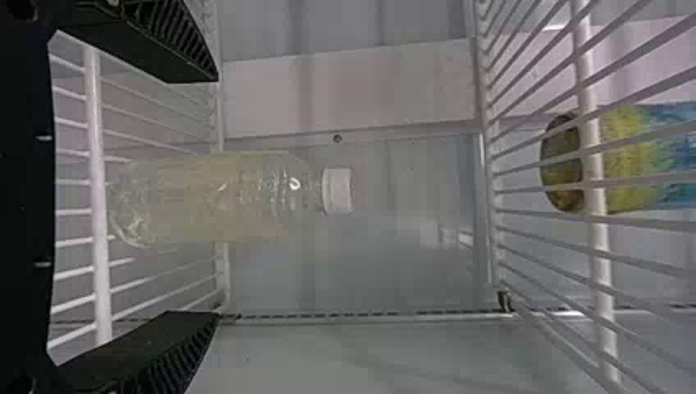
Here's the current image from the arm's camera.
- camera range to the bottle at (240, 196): 220 mm.
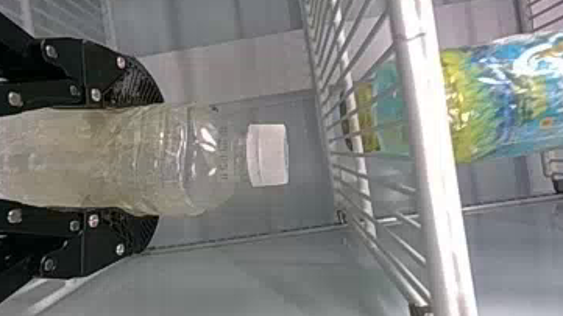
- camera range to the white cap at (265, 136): 157 mm.
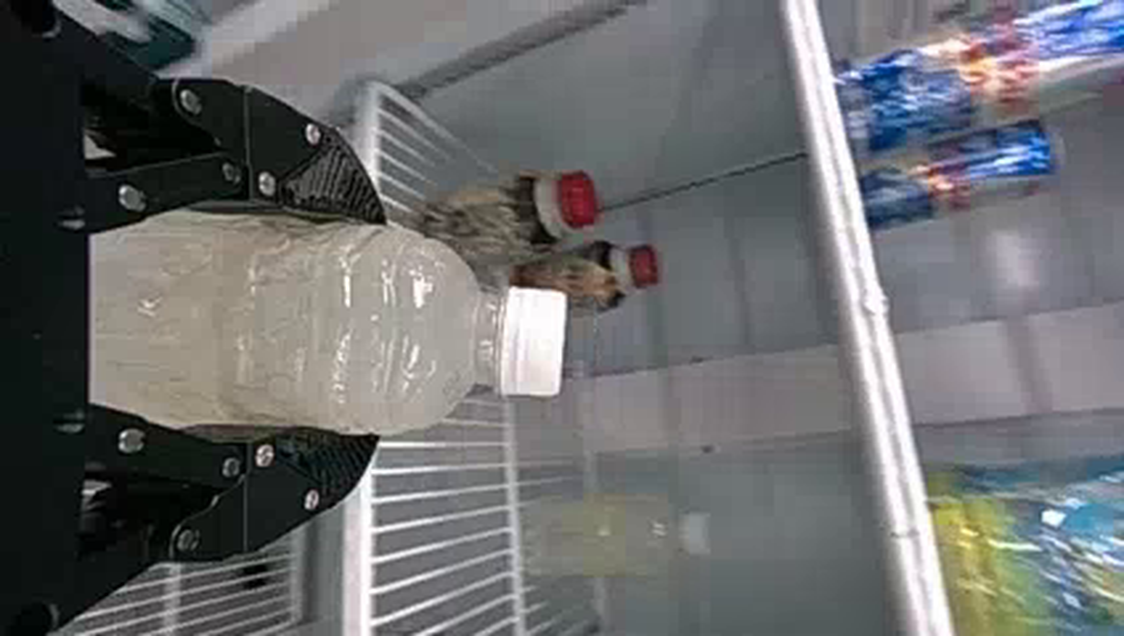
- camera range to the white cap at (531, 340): 159 mm.
